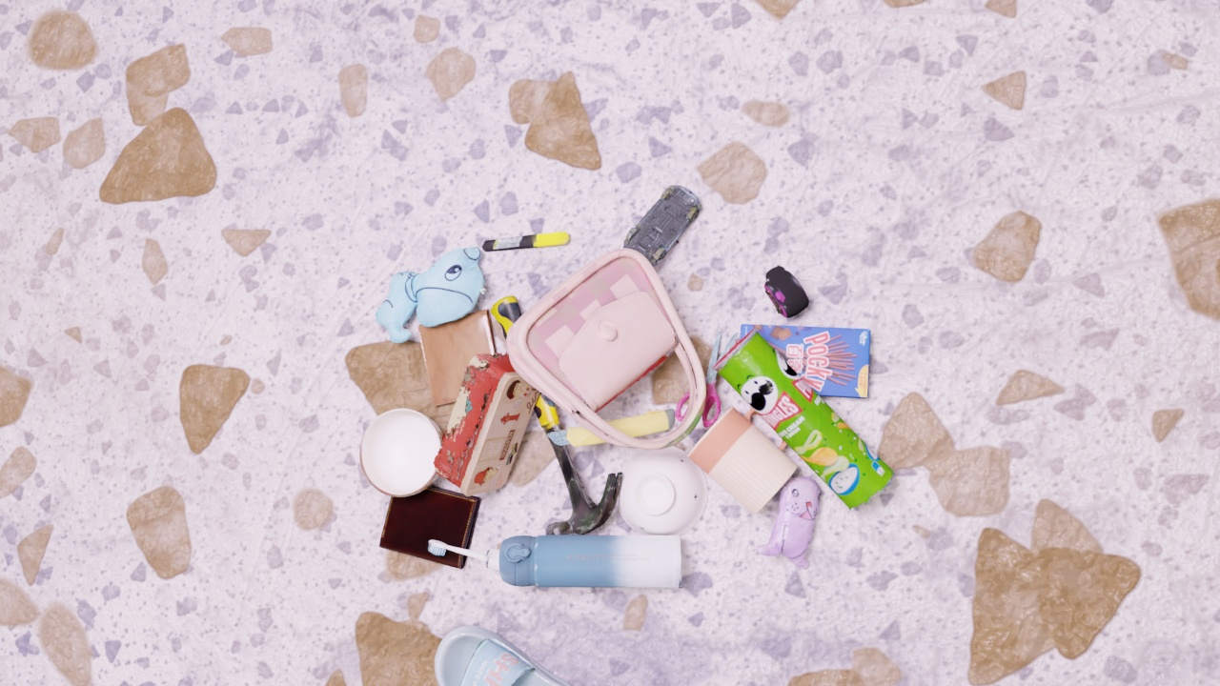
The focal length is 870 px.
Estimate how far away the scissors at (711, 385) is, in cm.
108.1
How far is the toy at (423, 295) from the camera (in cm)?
117.3
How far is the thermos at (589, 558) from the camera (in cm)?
106.2
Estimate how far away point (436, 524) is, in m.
1.146
